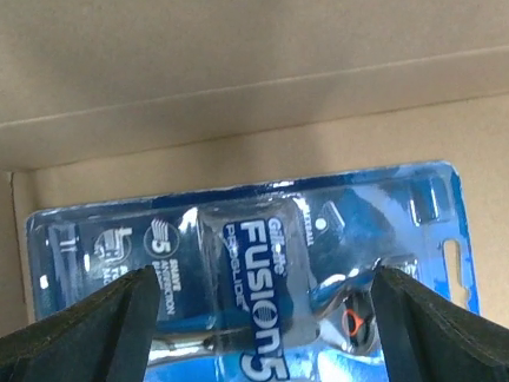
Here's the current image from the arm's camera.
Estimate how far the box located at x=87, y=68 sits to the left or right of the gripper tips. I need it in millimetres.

left 50mm

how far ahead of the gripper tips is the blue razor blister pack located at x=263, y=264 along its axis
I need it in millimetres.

31mm

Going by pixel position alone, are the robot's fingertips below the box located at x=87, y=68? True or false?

true

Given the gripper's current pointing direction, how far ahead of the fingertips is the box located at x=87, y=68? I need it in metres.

0.04m

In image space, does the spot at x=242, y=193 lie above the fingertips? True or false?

true

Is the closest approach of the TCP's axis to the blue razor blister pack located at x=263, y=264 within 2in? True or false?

true

